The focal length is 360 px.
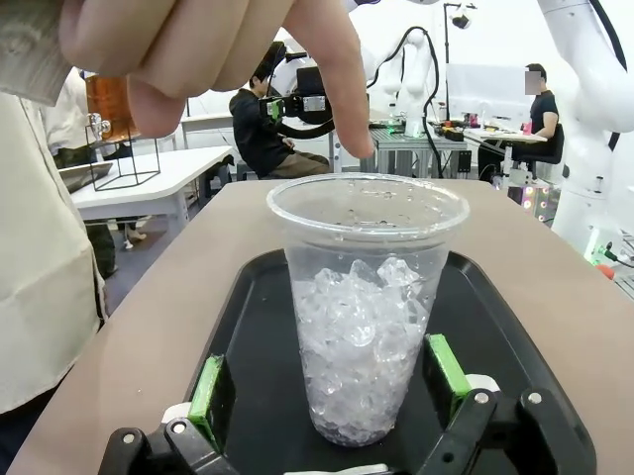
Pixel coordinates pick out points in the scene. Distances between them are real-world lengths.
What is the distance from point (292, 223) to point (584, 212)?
688 millimetres

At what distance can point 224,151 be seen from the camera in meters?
1.07

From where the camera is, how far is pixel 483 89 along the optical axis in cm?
203.2

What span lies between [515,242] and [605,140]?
36.2cm

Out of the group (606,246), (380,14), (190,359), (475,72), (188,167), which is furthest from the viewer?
(380,14)

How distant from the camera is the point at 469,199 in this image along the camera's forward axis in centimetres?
62.9

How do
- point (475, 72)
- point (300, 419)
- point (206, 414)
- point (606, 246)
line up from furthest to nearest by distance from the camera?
1. point (475, 72)
2. point (606, 246)
3. point (300, 419)
4. point (206, 414)

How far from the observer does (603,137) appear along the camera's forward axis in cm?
52.2

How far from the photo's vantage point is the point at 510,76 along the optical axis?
185.6 centimetres

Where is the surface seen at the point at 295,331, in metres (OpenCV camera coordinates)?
(-0.020, 0.076, 0.310)

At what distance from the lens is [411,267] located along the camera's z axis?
0.14 m

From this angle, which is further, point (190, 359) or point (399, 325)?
point (190, 359)

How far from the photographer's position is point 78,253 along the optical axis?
350 mm

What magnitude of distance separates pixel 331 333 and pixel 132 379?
0.19 metres

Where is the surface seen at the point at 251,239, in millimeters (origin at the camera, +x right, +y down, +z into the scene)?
(-94, -6, 492)

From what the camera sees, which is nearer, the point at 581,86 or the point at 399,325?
the point at 399,325

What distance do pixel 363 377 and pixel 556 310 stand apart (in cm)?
26.6

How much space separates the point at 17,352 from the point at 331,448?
1.046 ft

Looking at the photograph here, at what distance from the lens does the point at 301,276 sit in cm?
15.9

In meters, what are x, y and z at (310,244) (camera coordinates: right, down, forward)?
(-0.003, 0.000, 0.142)

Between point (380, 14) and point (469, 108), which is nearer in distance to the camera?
point (469, 108)

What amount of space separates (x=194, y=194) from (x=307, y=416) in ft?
9.42

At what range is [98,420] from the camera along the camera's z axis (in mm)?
208
